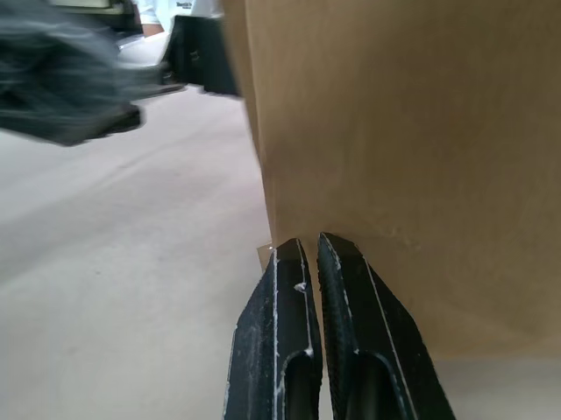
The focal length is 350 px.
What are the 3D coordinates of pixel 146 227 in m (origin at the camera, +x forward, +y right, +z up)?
(0.216, -0.080, -0.011)

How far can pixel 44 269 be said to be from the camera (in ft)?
0.652

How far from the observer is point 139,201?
0.773 feet

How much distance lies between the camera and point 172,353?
15.3cm

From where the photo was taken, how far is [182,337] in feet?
0.521

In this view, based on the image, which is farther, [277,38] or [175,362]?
[175,362]

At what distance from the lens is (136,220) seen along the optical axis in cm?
22.2

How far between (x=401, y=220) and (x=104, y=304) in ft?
0.508

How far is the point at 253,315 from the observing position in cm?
6.7

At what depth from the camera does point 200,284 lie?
0.586 feet

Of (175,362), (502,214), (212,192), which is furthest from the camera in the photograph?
(212,192)

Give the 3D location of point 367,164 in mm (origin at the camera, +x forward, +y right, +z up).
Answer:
(87, 23, 12)

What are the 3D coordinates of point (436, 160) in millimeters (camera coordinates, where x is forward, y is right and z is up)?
(82, 39, 12)

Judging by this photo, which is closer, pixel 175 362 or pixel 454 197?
pixel 454 197

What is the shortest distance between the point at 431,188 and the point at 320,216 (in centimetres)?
2.9

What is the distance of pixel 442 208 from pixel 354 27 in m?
0.050

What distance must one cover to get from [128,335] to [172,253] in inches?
1.98

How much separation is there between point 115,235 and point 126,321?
6.5 centimetres

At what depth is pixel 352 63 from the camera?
0.077 m

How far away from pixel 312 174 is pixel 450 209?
0.122 feet

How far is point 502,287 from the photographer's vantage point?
9.4 cm

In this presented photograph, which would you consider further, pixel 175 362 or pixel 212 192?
pixel 212 192

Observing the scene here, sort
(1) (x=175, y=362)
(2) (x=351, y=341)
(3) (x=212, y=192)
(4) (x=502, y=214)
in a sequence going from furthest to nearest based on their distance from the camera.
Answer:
(3) (x=212, y=192)
(1) (x=175, y=362)
(4) (x=502, y=214)
(2) (x=351, y=341)
